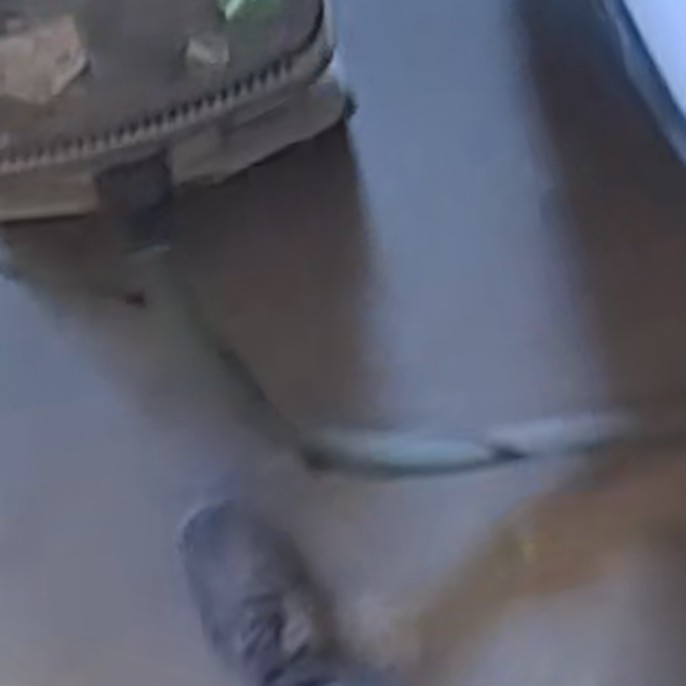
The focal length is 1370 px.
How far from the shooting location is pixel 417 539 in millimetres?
1218

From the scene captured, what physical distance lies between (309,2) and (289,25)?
0.018 m

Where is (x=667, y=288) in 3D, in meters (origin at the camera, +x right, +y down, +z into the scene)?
(0.273, -0.048, 1.188)

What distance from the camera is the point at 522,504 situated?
3.991ft

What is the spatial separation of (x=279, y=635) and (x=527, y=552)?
0.230 meters

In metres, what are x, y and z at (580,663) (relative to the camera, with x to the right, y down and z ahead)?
(0.196, 0.264, 1.200)

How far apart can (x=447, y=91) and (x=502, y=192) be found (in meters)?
0.107

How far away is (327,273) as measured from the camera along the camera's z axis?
1171 millimetres

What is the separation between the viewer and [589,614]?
1.202m

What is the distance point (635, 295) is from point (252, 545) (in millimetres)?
390

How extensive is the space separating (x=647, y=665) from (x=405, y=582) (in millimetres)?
207

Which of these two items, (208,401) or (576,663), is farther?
(576,663)

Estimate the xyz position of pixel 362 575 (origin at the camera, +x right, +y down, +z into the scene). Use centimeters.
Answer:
(1.5, 19.8, 121.7)

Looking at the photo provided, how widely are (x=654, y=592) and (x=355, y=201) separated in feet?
1.341

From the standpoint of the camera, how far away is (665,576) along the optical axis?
47.01 inches

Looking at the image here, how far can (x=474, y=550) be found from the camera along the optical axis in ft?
4.017

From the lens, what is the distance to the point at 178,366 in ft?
3.332

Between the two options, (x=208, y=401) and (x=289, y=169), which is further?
(x=289, y=169)

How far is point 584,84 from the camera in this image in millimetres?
1184

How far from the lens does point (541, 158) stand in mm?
1213
